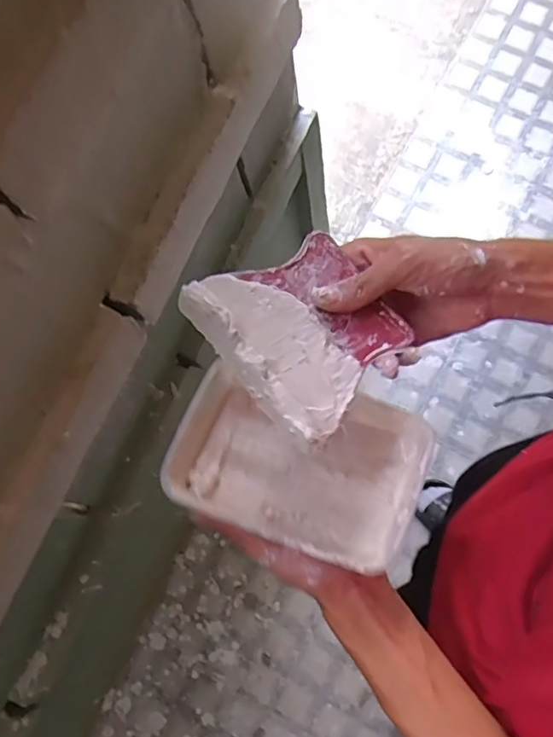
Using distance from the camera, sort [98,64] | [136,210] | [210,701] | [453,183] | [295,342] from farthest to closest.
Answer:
[453,183]
[210,701]
[136,210]
[98,64]
[295,342]

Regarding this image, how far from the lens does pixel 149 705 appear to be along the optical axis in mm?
1338

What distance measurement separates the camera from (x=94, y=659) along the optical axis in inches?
53.46

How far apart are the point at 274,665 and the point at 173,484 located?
118.2cm

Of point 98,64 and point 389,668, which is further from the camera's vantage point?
point 98,64

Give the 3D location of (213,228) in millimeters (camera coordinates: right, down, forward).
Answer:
(-106, -241, 987)

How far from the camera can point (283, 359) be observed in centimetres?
33.3

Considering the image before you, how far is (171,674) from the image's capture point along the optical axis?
1.361 meters

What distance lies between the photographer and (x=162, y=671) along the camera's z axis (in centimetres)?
136.5

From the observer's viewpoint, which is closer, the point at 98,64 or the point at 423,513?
the point at 98,64

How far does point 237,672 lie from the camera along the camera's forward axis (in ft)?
4.424

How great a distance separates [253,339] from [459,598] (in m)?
0.270

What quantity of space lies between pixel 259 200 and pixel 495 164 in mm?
968

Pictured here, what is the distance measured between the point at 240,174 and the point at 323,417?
74.3 centimetres

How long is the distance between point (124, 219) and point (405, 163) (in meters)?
1.196

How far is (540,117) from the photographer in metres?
1.679

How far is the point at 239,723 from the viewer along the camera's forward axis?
4.306ft

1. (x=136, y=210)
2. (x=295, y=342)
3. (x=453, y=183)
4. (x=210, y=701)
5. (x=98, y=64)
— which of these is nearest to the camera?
(x=295, y=342)

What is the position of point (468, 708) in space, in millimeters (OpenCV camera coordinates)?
(127, 226, 343)

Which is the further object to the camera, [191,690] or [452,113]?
[452,113]

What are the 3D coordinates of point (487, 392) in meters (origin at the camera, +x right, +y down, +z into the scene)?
(0.577, 0.067, 1.465)

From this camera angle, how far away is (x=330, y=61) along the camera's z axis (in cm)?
173.2

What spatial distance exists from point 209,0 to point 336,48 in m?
1.208
